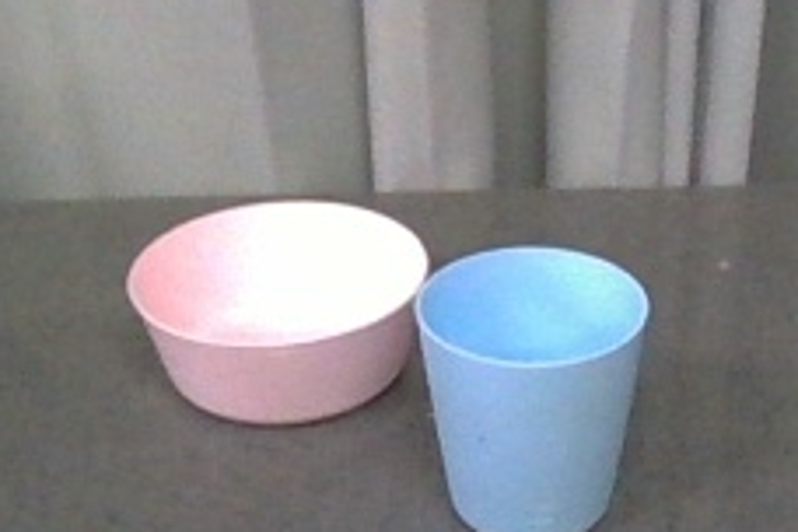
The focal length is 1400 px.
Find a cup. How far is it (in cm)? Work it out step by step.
Position in the image: (533, 330)
Edge pixels: (432, 397), (631, 397)
Span in pixels = 631 - 432 = 199 px
Physical span ~ 6.6 cm
Depth = focal length * physical span / span in pixels = 1400 * 6.6 / 199 = 46.4 cm
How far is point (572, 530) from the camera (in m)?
0.486
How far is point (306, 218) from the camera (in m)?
0.609
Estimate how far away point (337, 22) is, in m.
0.686
